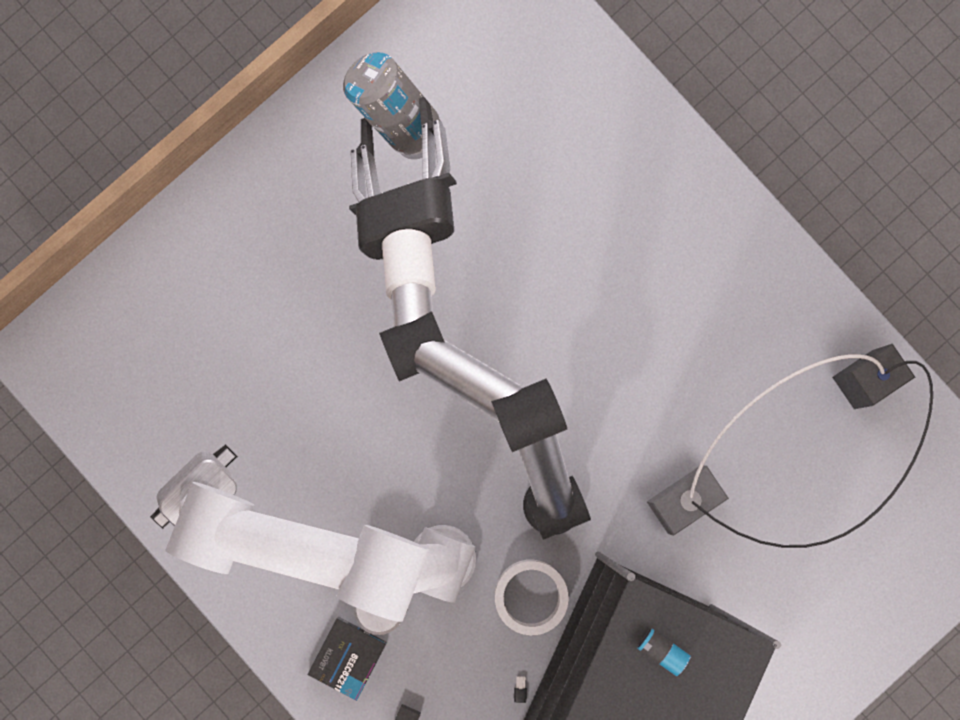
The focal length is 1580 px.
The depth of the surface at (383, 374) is 2.18m.
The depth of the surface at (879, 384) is 2.06m.
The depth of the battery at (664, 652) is 1.64m.
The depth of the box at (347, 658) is 2.12m.
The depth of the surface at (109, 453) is 2.17m.
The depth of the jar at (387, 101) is 1.90m.
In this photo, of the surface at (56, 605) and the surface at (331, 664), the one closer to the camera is the surface at (331, 664).
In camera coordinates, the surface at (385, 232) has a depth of 1.86m.
